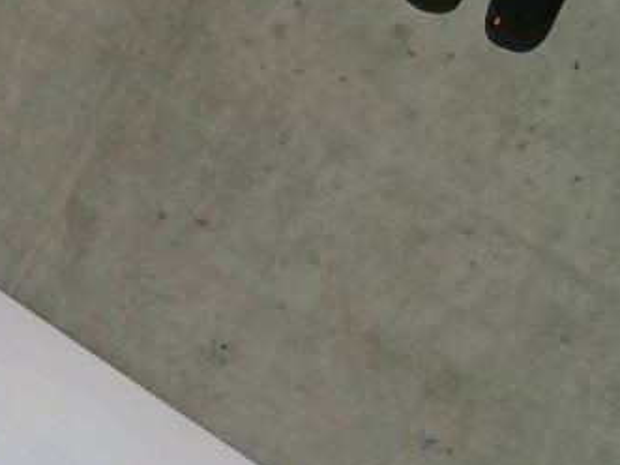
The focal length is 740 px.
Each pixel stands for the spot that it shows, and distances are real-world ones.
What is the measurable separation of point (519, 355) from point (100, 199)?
0.40 meters

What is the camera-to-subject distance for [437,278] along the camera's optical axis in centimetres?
65.9

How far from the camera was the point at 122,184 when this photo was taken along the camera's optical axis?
68.1 centimetres

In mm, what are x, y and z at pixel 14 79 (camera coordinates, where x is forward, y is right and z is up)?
(682, -287, 148)

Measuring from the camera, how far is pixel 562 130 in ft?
2.08

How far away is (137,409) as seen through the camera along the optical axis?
2.145 ft

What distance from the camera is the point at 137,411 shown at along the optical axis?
2.134 feet

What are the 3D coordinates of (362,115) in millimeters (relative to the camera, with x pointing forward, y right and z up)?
(651, 44, 102)

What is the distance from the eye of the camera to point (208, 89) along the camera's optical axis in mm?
663

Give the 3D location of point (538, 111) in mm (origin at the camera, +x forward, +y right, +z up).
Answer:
(635, 186, 100)

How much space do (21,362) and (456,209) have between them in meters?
0.40

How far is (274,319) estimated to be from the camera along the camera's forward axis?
26.72 inches

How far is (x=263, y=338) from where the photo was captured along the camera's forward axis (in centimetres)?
68.2

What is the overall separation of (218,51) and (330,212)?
0.18 m

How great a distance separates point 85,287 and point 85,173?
0.11 m

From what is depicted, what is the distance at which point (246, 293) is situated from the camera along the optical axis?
67.9 cm

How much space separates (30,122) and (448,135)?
0.39 m

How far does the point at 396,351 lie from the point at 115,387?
0.839 feet
